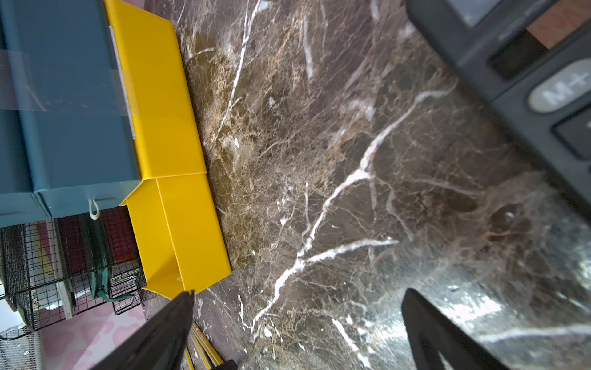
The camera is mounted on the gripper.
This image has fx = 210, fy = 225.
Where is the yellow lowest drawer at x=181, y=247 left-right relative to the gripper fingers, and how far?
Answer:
left by 12.9 cm
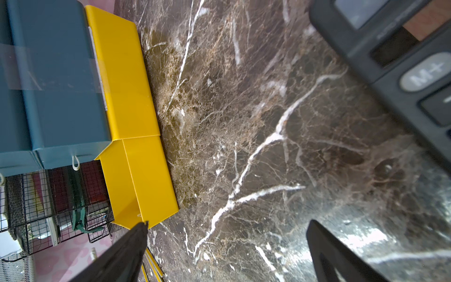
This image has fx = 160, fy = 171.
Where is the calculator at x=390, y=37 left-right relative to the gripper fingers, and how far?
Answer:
right by 8.0 cm
